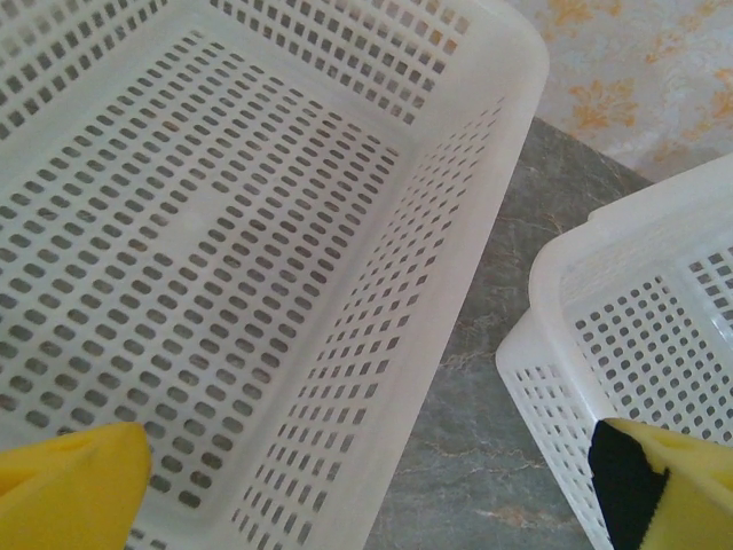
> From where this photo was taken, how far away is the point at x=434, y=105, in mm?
Roughly 306 mm from the viewpoint.
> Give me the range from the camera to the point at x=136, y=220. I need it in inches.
Depth: 10.1 in.
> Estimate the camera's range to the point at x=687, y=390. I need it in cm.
31.8 cm or so.
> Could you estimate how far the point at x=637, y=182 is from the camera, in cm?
It's about 39.5 cm away.
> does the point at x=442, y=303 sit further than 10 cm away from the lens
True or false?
true
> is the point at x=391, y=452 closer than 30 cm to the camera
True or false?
true
